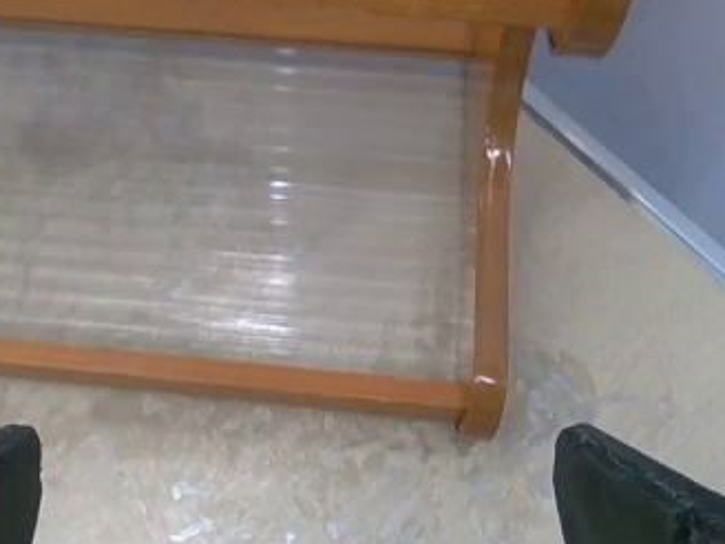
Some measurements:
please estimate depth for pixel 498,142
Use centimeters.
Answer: Close to 31.0cm.
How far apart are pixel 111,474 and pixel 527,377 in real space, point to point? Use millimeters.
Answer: 152mm
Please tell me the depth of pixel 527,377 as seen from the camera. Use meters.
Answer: Around 0.320m.
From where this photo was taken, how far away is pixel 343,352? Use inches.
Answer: The camera is 12.5in from pixel 343,352.
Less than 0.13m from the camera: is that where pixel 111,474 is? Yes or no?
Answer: no
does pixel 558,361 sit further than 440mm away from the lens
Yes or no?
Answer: no
